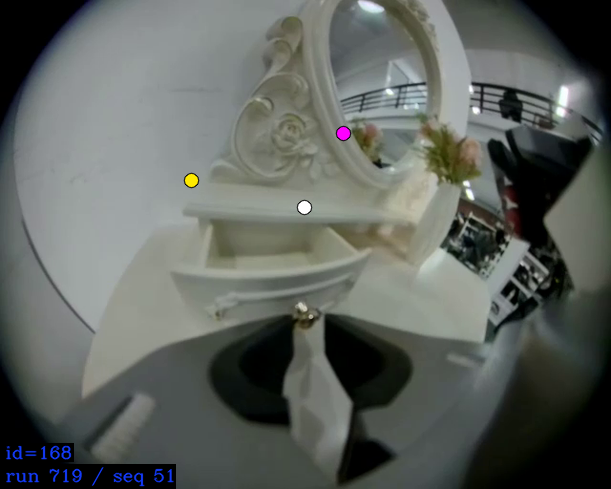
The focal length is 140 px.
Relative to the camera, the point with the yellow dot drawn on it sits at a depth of 21 cm.
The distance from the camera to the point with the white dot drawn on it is 17 cm.
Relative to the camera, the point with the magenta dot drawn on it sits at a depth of 23 cm.
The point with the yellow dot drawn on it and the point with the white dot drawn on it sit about 22 cm from each other.
